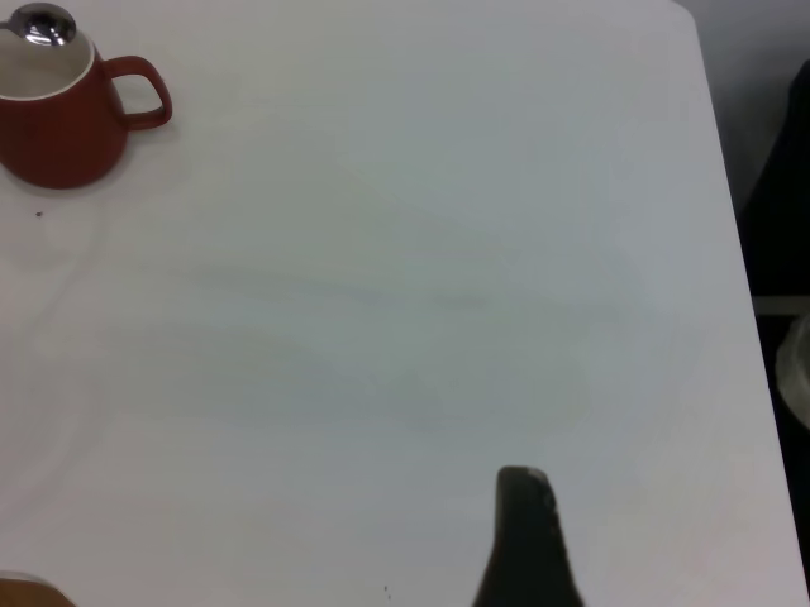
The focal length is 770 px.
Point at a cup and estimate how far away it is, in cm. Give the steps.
Location: (63, 125)
Opposite edges: (86, 34), (86, 185)
Size in pixels = 185 - 34 = 151 px
True size ≈ 10.2 cm
Depth = focal length · true size / size in pixels = 770 · 10.2 / 151 = 52.0 cm
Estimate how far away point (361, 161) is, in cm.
59.2
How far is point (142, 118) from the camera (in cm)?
57.9
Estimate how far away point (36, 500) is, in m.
0.450
